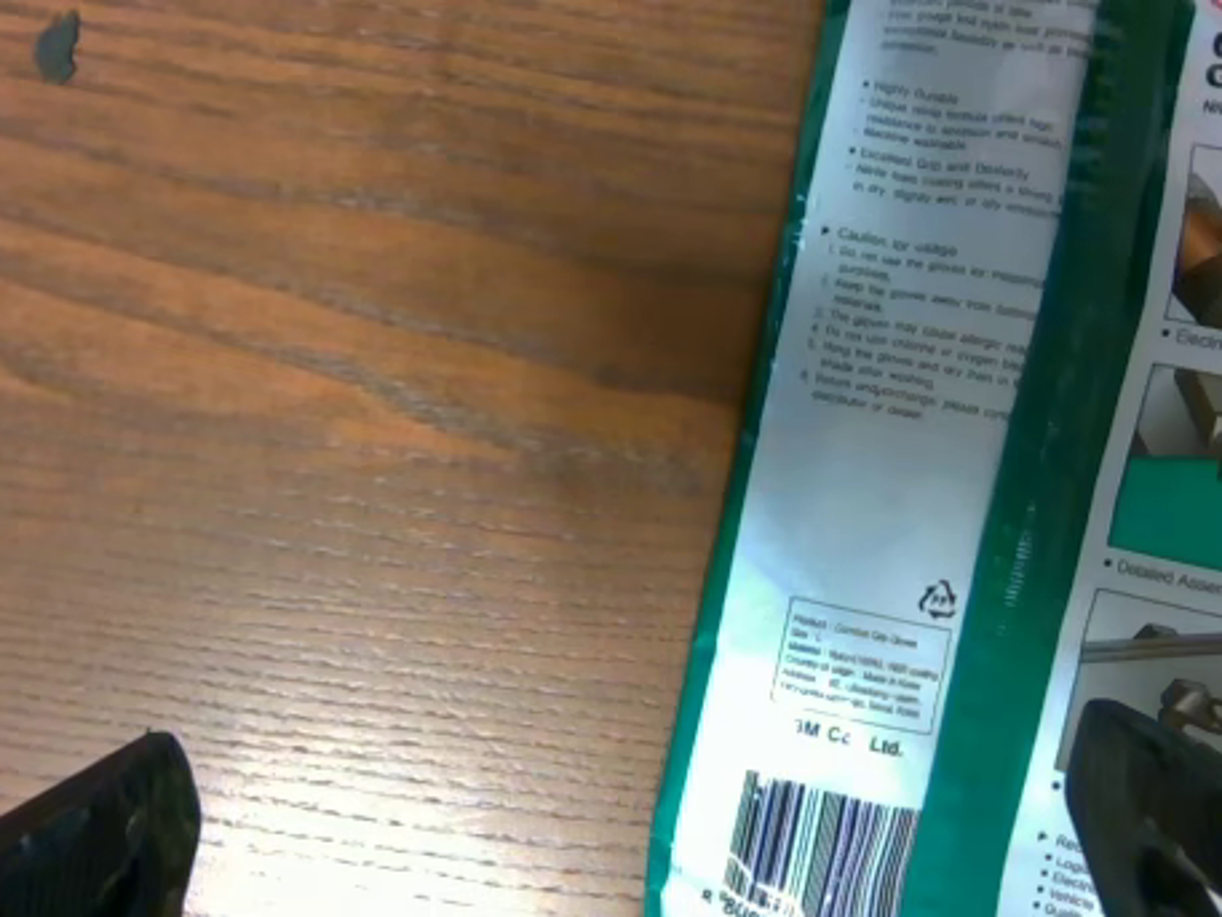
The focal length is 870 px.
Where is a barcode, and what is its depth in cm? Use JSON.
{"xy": [822, 843], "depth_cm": 17.8}
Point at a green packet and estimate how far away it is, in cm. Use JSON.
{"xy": [1020, 546], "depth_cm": 17.8}
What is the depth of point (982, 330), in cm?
17.9
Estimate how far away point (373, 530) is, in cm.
19.3
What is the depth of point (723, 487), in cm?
19.5
